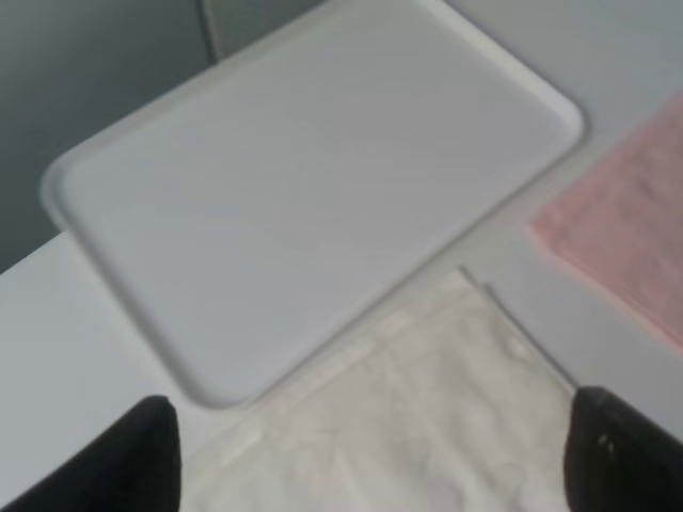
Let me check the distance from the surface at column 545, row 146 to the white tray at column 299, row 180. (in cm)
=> 19.8cm
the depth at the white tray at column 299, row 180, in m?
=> 0.514m
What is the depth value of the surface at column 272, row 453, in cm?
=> 41.8cm
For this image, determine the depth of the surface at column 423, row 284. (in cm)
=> 47.0cm
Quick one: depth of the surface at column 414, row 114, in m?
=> 0.540m
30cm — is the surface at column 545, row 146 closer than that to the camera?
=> no
